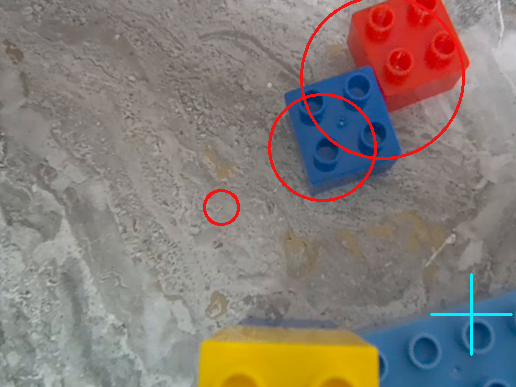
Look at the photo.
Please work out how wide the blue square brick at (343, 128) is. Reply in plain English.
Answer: About 3.2 cm across.
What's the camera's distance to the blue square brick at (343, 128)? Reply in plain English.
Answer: Close to 15.6 cm.
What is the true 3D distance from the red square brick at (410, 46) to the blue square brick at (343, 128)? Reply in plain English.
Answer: Approximately 3.7 cm.
